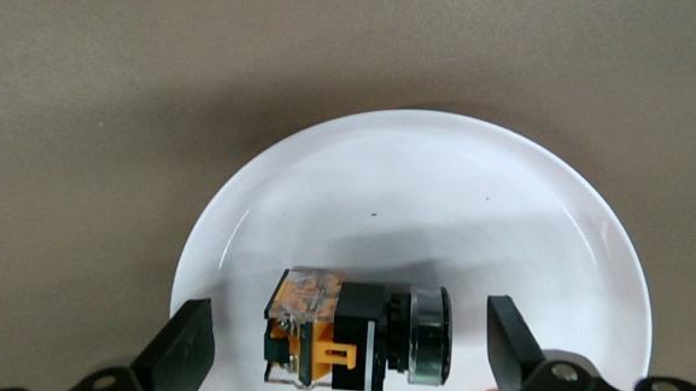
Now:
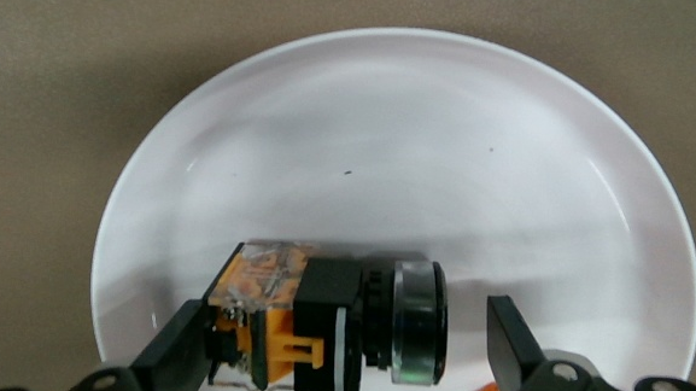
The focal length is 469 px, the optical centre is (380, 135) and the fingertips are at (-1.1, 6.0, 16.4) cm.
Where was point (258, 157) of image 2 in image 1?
[303, 201]
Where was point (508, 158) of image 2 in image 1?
[500, 205]
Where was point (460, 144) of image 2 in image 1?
[462, 193]
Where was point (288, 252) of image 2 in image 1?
[325, 278]
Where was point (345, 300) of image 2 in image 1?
[374, 316]
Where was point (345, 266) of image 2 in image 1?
[372, 289]
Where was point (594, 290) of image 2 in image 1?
[568, 306]
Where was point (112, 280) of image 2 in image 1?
[186, 297]
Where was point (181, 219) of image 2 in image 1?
[240, 249]
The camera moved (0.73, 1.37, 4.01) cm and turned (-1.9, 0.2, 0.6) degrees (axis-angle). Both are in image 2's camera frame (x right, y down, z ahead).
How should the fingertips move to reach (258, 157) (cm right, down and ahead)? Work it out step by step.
In image 1: (303, 201)
Lens distortion: small
Corrected for the turn = (303, 201) rotated by (1.9, -0.2, -0.6) degrees = (302, 186)
Disparity in x = 302 - 258 = 44 px
Pixels from centre = 302 - 380 = -78 px
Depth = (focal length * move right - pixels from centre * move ahead) / disparity = (469 * 0.73 - (-78) * 4.01) / 44 = (342.37 - (-312.78)) / 44 = 655.15 / 44 = 14.9 cm
Right of the camera = (x - centre x) * depth / focal length = (258 - 380) * 14.9 / 469 = -3.9 cm
Down from the camera = (y - centre y) * depth / focal length = (157 - 135) * 14.9 / 469 = 0.7 cm
From the fingertips = (right, down, depth) - fingertips = (-3.9, 0.7, 14.9) - (-1.1, 6.0, 16.4) = (-2.8, -5.3, -1.5) cm
Between the fingers? no
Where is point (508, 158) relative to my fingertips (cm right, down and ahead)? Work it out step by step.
In image 1: (500, 205)
Lens distortion: small
Corrected for the turn = (500, 205) rotated by (1.9, -0.2, -0.6) degrees = (498, 188)
Disparity in y = 188 - 158 = 30 px
Pixels from centre = 188 - 135 = 53 px
Depth = (focal length * move down - pixels from centre * move ahead) / disparity = (469 * 1.37 - 53 * 4.01) / 30 = (642.53 - 212.53) / 30 = 430 / 30 = 14.3 cm
Right of the camera = (x - centre x) * depth / focal length = (508 - 380) * 14.3 / 469 = 3.9 cm
Down from the camera = (y - centre y) * depth / focal length = (158 - 135) * 14.3 / 469 = 0.7 cm
From the fingertips = (right, down, depth) - fingertips = (3.9, 0.7, 14.3) - (-1.1, 6.0, 16.4) = (5.0, -5.3, -2.1) cm
Between the fingers? no
